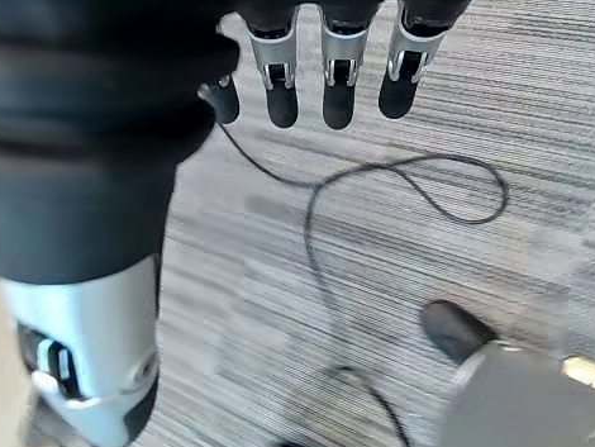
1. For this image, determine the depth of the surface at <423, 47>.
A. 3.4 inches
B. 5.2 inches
B. 5.2 inches
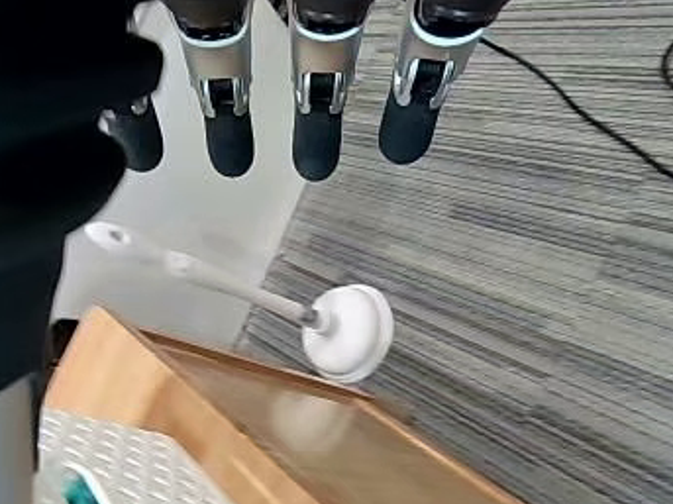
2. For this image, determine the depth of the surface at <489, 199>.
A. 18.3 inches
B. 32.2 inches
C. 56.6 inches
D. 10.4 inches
B. 32.2 inches
